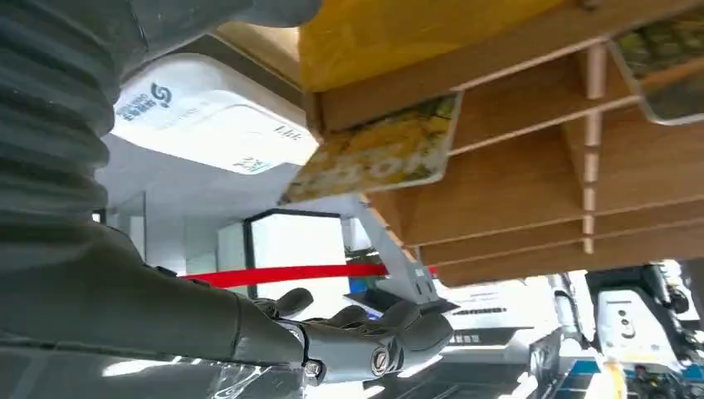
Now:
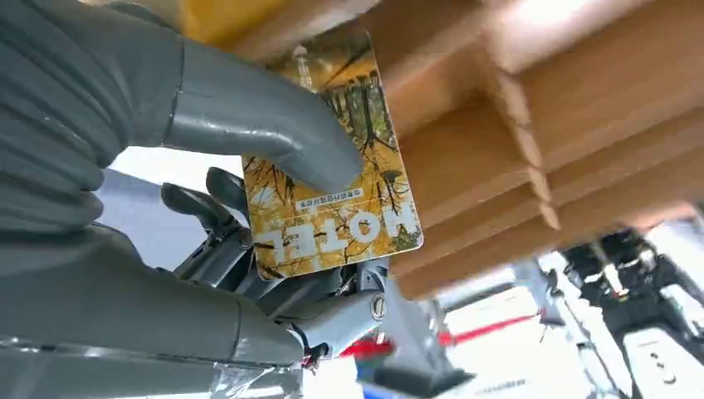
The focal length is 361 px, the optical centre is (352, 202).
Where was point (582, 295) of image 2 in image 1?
hidden
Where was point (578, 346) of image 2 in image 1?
[556, 293]
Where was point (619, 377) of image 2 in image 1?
[585, 325]
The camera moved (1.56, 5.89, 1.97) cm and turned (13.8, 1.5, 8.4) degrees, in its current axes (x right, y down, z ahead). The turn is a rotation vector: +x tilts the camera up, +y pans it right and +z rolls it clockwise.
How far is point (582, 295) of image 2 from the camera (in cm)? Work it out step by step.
Same point in image 1: hidden, so can't triangulate
Depth ≈ 188.6 cm
